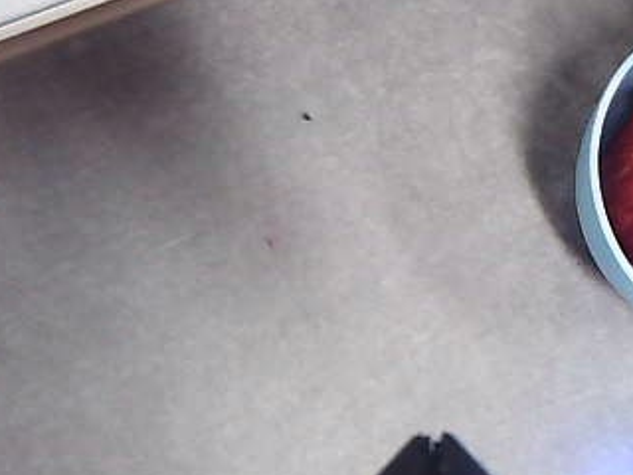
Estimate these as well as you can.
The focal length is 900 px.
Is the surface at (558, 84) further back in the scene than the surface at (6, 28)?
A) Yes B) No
A) Yes
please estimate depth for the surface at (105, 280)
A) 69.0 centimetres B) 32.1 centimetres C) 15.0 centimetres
B) 32.1 centimetres
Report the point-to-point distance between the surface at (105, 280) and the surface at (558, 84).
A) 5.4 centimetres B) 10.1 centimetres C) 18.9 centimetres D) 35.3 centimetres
C) 18.9 centimetres
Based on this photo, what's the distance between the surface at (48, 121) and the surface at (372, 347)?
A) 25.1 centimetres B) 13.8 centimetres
B) 13.8 centimetres
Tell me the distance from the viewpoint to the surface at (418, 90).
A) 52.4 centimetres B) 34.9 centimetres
B) 34.9 centimetres
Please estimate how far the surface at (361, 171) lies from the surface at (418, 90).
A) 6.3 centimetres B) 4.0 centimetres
B) 4.0 centimetres
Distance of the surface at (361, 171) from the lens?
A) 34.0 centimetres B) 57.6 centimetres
A) 34.0 centimetres
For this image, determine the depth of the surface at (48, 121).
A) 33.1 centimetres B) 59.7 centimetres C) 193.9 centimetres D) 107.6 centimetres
A) 33.1 centimetres
